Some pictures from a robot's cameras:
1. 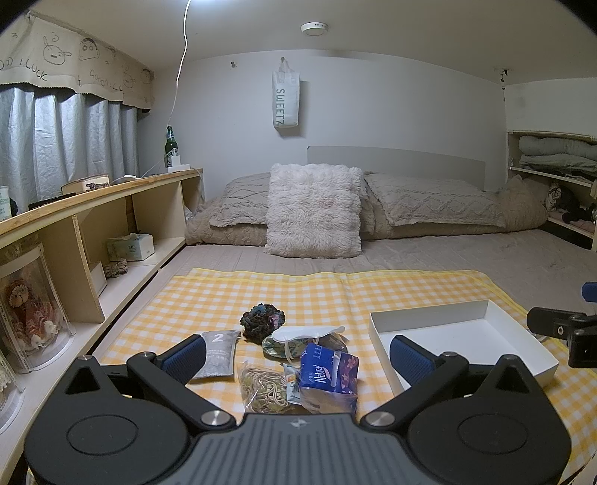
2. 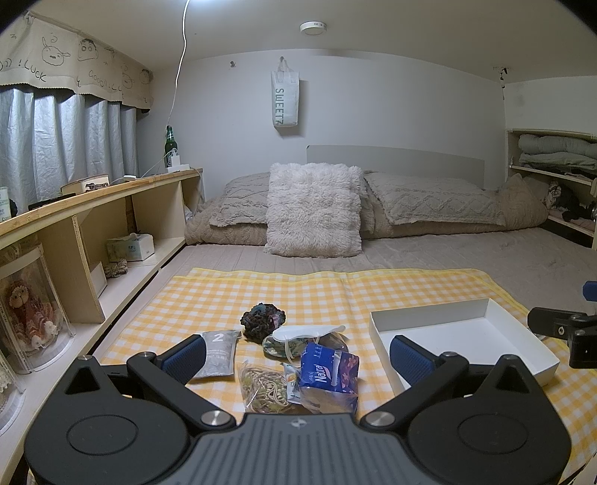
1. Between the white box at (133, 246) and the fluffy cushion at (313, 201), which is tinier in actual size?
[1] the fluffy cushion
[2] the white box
[2]
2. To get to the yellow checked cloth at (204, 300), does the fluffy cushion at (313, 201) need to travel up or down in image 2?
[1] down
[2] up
[1]
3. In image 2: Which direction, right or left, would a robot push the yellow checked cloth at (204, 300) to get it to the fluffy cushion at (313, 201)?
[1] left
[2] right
[2]
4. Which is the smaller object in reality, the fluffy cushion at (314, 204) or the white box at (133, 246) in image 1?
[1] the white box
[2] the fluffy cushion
[1]
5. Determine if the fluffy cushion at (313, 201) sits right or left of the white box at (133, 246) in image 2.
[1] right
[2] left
[1]
